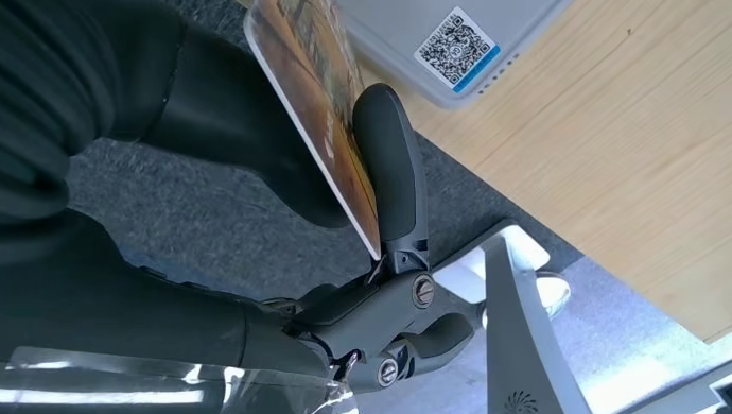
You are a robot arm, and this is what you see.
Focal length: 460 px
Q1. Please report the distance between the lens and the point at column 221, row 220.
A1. 128.0 cm

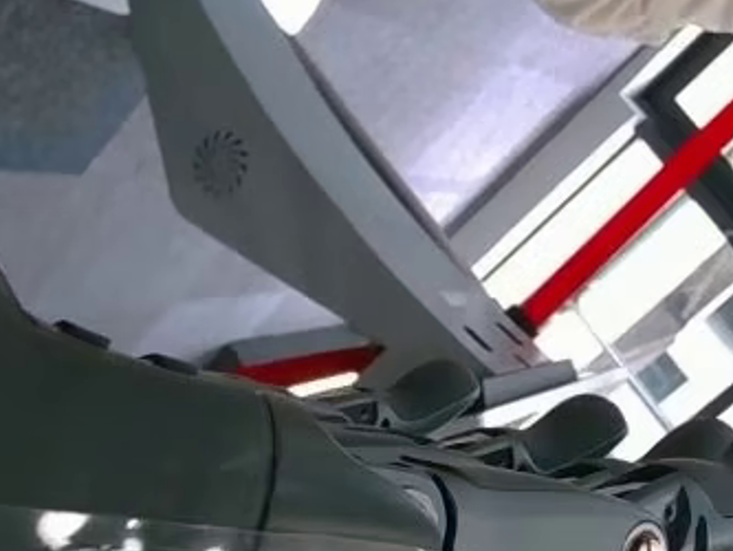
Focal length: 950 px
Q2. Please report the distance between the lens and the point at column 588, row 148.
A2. 333.8 cm

